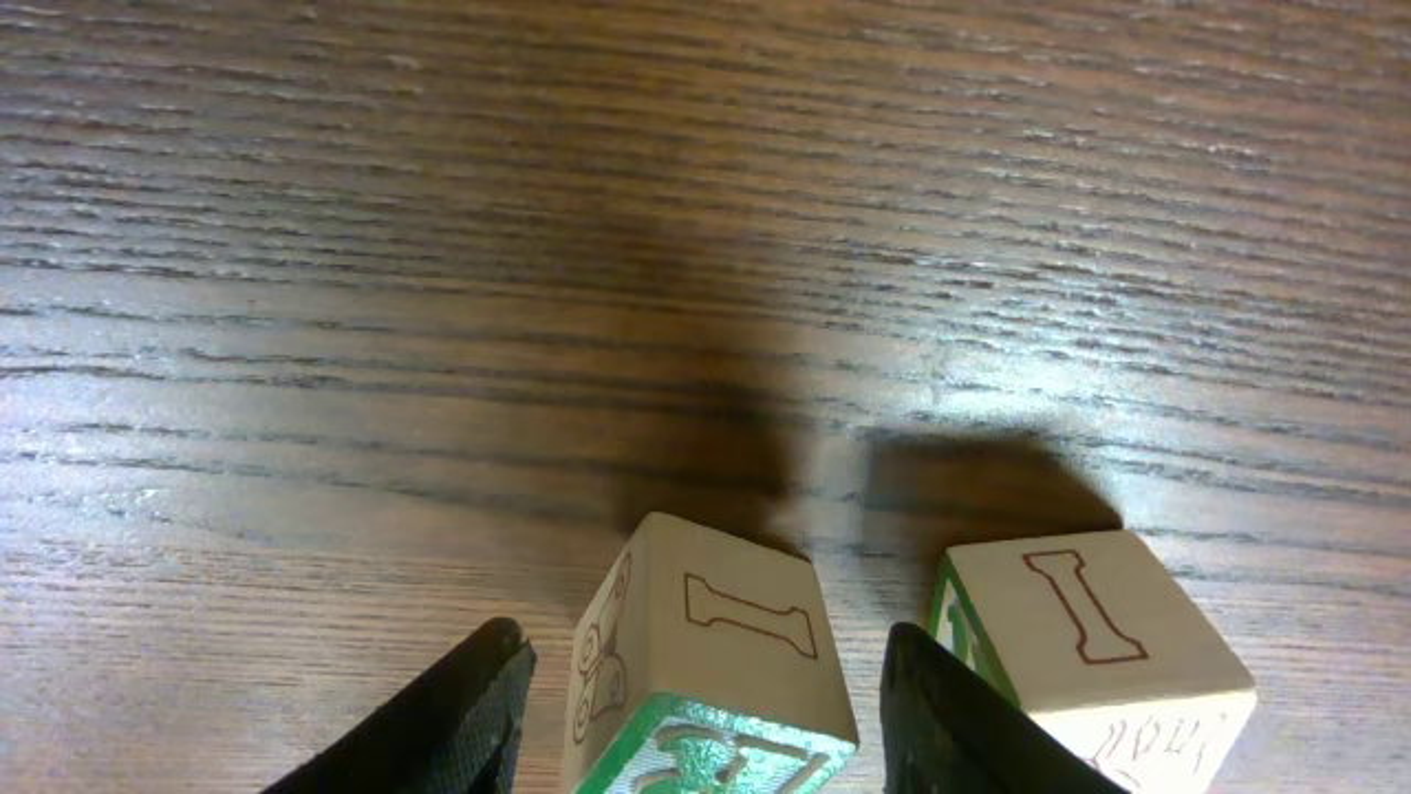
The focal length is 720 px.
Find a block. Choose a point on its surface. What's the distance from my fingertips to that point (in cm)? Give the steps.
Where the fingertips would meet: at (697, 657), depth ≈ 9.5 cm
Block: at (708, 691), depth ≈ 8.0 cm
Ahead = object depth − fingertip depth = 8.0 − 9.5 = -1.5 cm
Right of the fingertips ≈ 0.1 cm
Down from the fingertips ≈ -0.1 cm
Total distance = √(ahead² + right² + down²) = √((-1.5)² + 0.1² + (-0.1)²) = 1.5 cm
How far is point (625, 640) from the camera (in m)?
0.090
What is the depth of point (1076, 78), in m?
0.078
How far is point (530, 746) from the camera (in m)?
0.136
